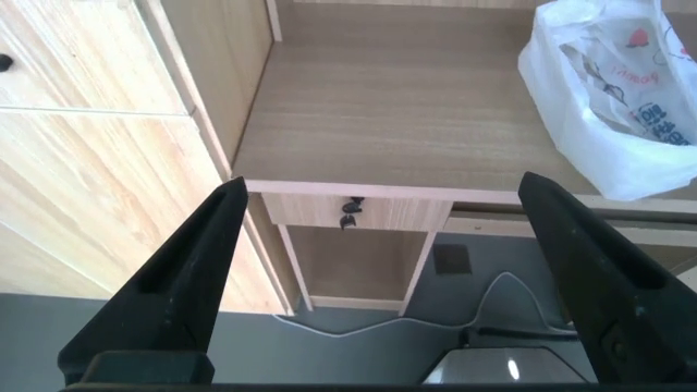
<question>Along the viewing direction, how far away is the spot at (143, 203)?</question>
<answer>Somewhere near 51.5 centimetres.</answer>
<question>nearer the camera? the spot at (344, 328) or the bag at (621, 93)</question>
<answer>The nearer one is the bag at (621, 93).</answer>
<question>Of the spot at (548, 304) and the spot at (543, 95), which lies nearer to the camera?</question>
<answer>The spot at (543, 95) is closer.</answer>
